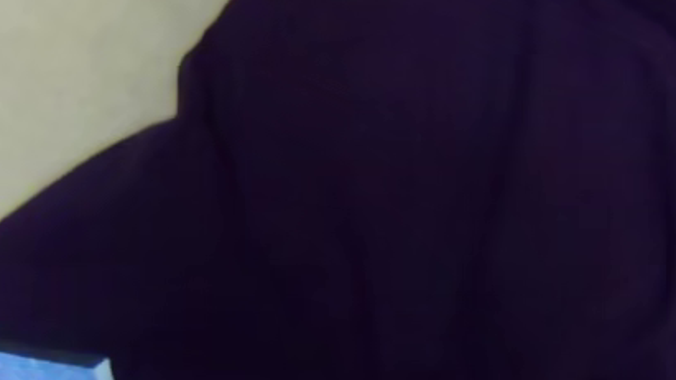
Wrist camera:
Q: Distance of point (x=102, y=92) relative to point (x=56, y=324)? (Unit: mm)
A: 108
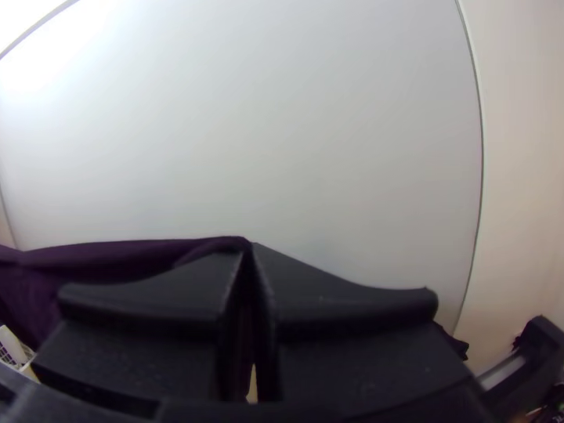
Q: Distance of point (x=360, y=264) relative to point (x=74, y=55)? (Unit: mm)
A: 1137
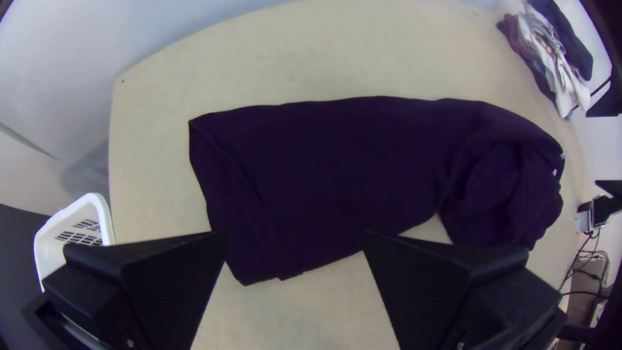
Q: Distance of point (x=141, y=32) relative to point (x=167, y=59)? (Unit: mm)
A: 92
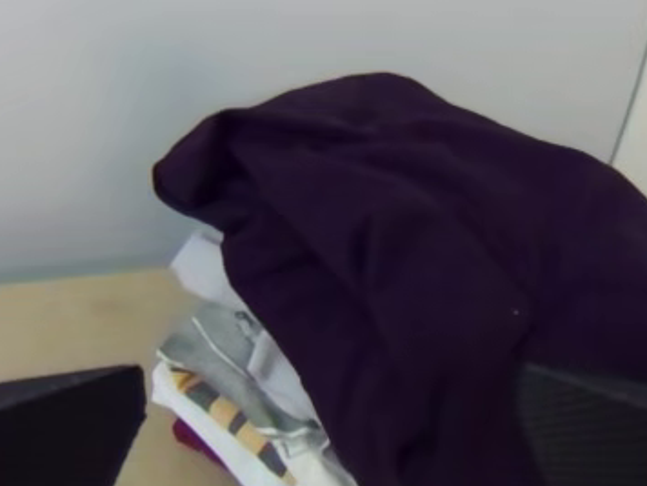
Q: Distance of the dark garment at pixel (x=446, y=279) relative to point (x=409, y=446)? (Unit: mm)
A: 65
